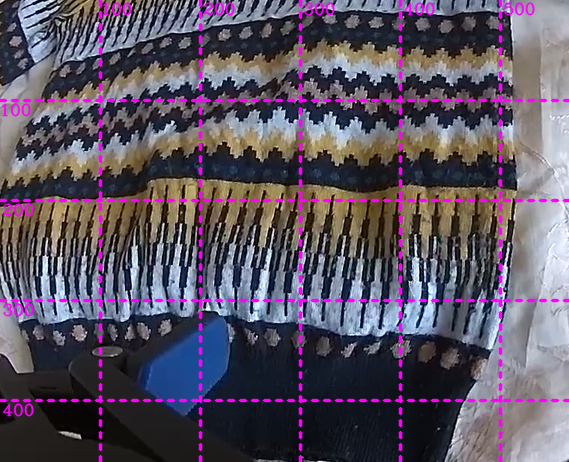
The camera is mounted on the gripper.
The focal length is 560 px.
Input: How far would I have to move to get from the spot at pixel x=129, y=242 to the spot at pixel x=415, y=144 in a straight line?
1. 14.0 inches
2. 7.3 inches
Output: 2
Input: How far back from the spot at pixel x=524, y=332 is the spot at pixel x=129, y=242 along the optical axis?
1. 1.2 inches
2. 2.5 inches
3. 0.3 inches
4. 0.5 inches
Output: 2
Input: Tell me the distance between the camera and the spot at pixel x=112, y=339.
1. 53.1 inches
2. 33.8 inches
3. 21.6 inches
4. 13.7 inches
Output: 4
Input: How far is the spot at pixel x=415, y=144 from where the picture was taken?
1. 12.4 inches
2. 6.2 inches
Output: 1
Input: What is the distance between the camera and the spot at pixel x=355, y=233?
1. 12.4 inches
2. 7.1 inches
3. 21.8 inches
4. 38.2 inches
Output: 1
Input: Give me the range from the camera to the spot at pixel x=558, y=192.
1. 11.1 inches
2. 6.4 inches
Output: 1
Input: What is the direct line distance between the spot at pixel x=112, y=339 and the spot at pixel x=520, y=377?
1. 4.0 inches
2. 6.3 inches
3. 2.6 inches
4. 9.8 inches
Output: 4
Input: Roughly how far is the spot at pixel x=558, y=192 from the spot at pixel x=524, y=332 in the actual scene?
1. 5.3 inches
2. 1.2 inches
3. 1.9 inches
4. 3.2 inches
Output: 4
